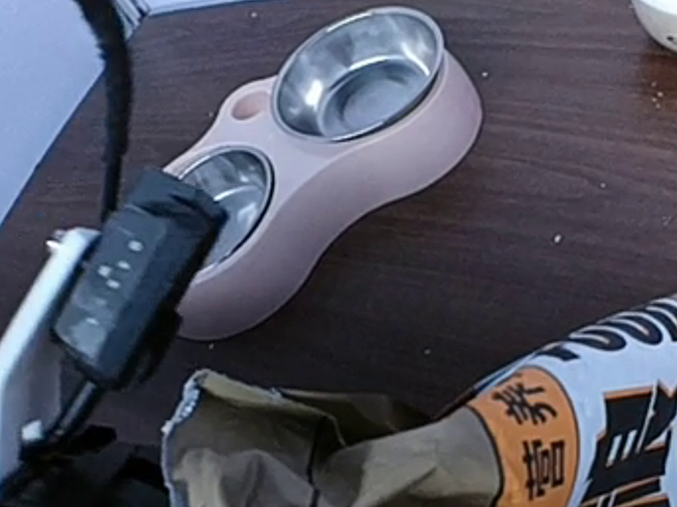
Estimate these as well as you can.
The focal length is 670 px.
Please report the distance between the lens and pixel (287,125). Give it in millimetres.
492 mm
Please report the distance between the lens and pixel (20,225). Give it in millimetres.
673 mm
Please report the distance between the lens and pixel (2,42). Give it in millimetres.
713 mm
